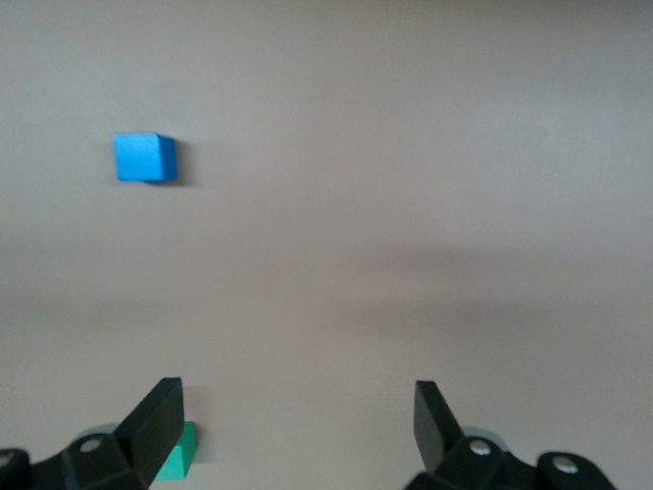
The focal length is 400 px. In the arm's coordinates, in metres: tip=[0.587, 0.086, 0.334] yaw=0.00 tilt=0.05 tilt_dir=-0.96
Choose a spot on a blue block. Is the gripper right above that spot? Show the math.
Blue block: at (146, 155)
Where the gripper would land: (309, 251)
Error right in the image ≈ -0.172 m
Error up in the image ≈ 0.117 m
Image right, in the arm's axes = (cos(yaw), sin(yaw)) = (cos(0.00), sin(0.00)) = (1.000, 0.000)
Image up, in the arm's axes = (-sin(yaw), cos(yaw)) = (0.000, 1.000)
Move = error right · image right + error up · image up = -0.172 · (1.000, 0.000) + 0.117 · (0.000, 1.000) = (-0.172, 0.117) m
New position = tip + move = (0.587, 0.086) + (-0.172, 0.117) = (0.415, 0.203) m
Distance to move = √((-0.172)² + 0.117²) = 0.208 m
Lined up (within 0.02 m)? 0.208 ≥ 0.02, so no
